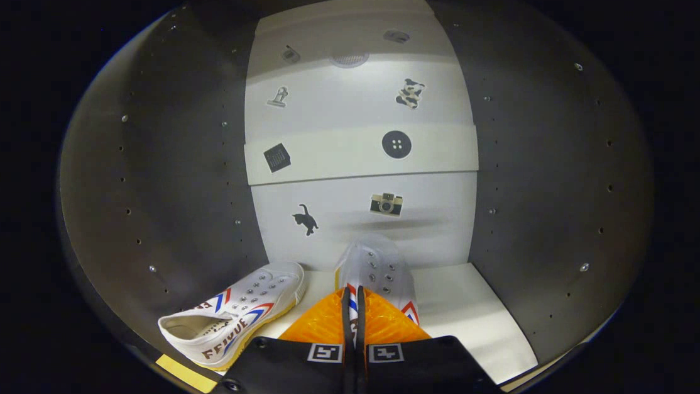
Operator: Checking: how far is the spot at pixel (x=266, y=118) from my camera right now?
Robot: Close to 10.7 inches.
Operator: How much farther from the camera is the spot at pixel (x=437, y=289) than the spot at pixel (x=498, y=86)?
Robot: Close to 2.9 inches.
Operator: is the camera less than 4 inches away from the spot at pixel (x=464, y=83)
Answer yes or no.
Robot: No.
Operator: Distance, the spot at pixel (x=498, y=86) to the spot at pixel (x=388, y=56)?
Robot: Somewhere around 6.6 inches.
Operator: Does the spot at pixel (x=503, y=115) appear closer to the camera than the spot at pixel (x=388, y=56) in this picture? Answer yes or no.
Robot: Yes.
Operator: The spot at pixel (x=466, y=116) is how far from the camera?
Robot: The depth is 9.3 inches.
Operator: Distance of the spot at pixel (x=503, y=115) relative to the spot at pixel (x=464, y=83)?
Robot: Roughly 4.3 inches.
